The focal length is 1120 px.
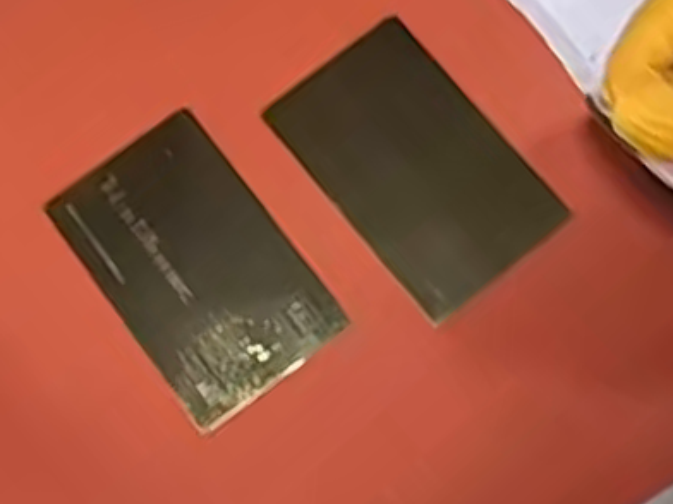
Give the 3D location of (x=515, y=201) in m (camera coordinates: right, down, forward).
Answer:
(0.053, -0.015, 0.331)

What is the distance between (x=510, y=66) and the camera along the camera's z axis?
1.128 ft

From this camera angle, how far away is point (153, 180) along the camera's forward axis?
336 mm

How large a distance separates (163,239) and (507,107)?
11.1 cm

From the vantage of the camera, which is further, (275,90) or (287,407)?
(275,90)

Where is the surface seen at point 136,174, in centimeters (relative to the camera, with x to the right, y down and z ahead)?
(-6.0, -2.4, 33.6)

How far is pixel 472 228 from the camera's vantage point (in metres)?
0.329

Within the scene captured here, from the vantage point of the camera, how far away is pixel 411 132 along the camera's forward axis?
0.339 metres

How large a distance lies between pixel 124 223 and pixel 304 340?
0.212ft

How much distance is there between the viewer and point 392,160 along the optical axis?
13.27 inches

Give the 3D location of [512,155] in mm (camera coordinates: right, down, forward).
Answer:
(53, -29, 335)

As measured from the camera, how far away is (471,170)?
0.334 m

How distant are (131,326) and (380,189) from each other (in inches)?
3.30

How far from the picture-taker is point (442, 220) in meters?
0.330

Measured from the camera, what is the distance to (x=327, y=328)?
321 mm

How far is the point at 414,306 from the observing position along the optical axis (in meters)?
0.320

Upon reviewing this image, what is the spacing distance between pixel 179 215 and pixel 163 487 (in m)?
0.080

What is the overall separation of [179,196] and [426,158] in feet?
0.247

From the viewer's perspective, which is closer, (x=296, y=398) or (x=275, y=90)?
(x=296, y=398)
